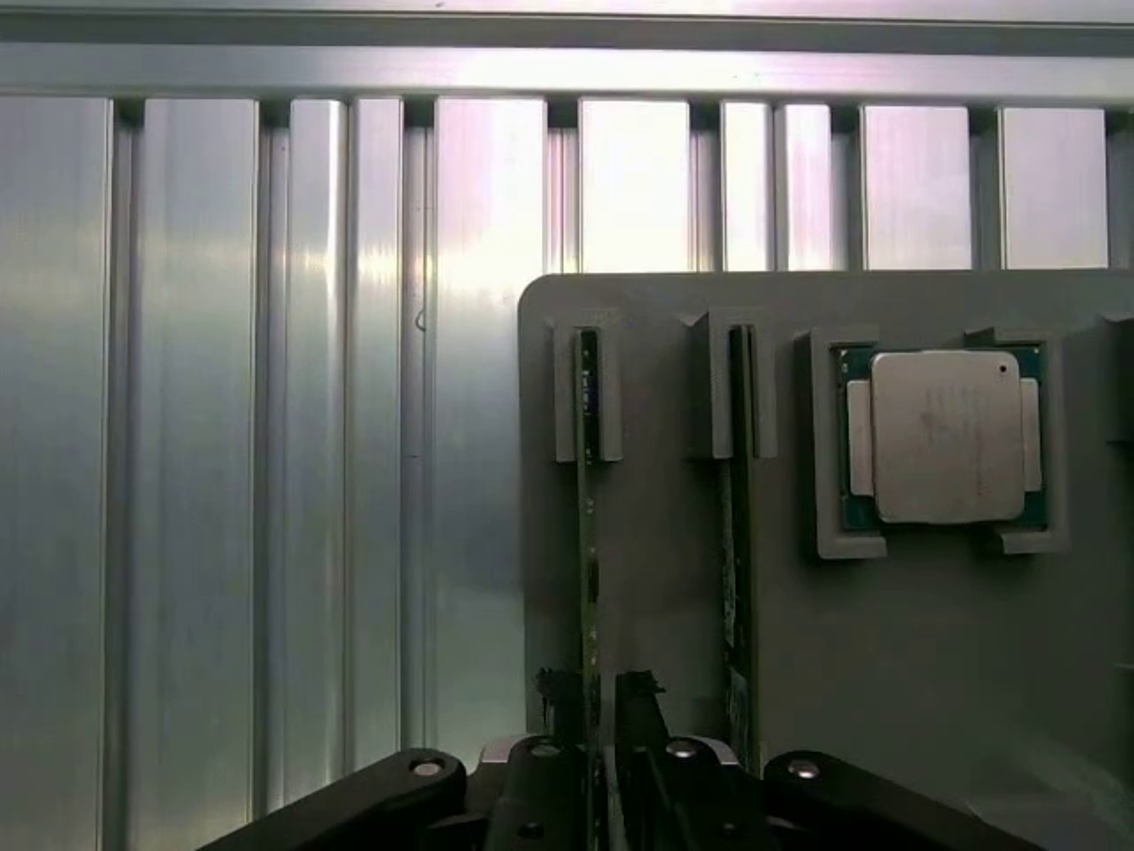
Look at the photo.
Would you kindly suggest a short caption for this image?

Robot gripper over computer parts in a grey fixture

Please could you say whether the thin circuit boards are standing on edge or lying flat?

Standing on edge

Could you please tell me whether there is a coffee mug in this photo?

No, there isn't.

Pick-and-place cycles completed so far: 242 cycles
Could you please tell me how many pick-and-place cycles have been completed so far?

242 cycles

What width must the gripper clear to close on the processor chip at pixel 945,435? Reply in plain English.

In reality, the processor chip at pixel 945,435 is 3.8 cm wide.

